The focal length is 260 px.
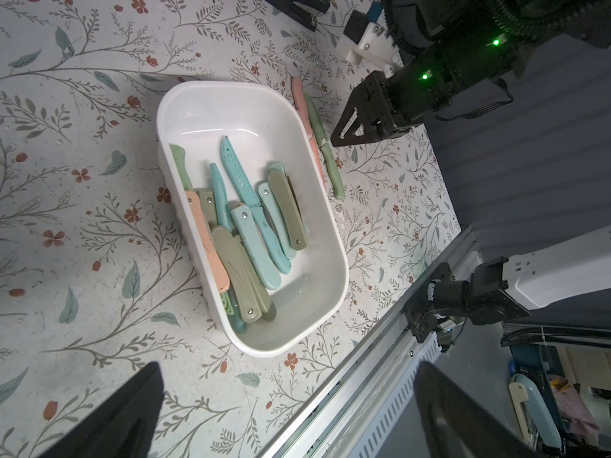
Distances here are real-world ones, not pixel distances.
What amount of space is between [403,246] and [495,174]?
0.345 meters

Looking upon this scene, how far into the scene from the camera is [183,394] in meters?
0.231

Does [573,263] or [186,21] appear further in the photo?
[573,263]

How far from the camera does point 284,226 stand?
329 millimetres

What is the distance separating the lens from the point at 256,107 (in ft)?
0.963

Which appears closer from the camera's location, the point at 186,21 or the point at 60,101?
the point at 60,101

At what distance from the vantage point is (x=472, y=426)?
70 millimetres

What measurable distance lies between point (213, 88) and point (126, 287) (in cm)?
18.8

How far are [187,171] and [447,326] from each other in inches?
21.11

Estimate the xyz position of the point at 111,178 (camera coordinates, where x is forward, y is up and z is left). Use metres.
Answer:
(0.224, 0.043, 0.180)

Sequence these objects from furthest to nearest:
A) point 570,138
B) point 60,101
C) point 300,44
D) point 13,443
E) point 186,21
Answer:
point 570,138 > point 300,44 > point 186,21 > point 60,101 > point 13,443

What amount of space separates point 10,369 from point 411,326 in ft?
1.659

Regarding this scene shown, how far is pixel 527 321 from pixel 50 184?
995mm

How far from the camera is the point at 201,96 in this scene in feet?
0.788

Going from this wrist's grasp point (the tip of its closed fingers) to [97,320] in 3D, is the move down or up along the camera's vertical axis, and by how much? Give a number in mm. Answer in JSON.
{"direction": "down", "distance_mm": 21}

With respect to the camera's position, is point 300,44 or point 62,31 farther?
point 300,44

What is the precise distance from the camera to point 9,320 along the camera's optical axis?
16.8 cm

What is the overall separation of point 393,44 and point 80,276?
40.5 cm

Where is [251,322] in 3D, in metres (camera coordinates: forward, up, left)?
(0.260, -0.090, 0.057)

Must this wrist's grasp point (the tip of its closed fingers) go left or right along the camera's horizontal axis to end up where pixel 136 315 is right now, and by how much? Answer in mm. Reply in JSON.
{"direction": "left", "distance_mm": 144}

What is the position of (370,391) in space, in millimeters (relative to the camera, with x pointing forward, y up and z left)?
(386, -224, -93)

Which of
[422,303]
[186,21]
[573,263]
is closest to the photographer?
[186,21]

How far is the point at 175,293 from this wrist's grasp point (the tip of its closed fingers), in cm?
18.9

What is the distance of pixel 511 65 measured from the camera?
251mm

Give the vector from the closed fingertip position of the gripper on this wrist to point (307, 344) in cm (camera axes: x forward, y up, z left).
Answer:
(23.5, -8.9, -0.8)

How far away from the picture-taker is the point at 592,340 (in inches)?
24.52

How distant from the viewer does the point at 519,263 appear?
16.39 inches
